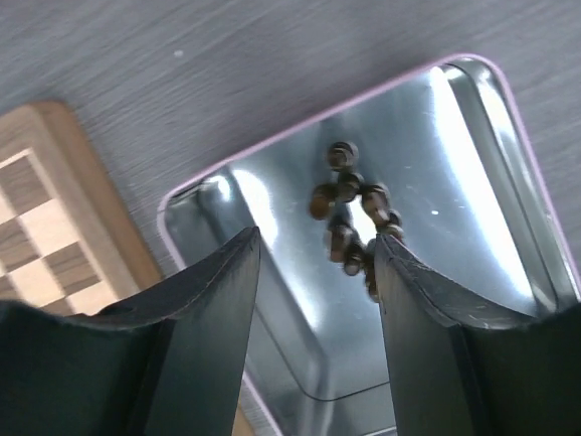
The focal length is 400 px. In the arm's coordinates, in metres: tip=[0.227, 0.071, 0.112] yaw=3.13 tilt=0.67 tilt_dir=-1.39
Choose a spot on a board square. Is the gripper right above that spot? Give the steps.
Board square: at (23, 188)
Where the gripper would land: (337, 198)
Offset right in the image ~ -0.195 m
Offset up in the image ~ 0.000 m
Image right, in the arm's axes = (cos(yaw), sin(yaw)) = (cos(3.13), sin(3.13)) = (-1.000, 0.012)
Image up, in the arm's axes = (-sin(yaw), cos(yaw)) = (-0.012, -1.000)
Move = offset right * image right + offset up * image up = -0.195 * (-1.000, 0.012) + 0.000 * (-0.012, -1.000) = (0.195, -0.002) m
Target = tip + move = (0.227, 0.071) + (0.195, -0.002) = (0.422, 0.069) m
Distance to move = sqrt(0.195**2 + (-0.002)**2) = 0.195 m
Lined up (within 0.02 m)? 0.195 >= 0.02, so no
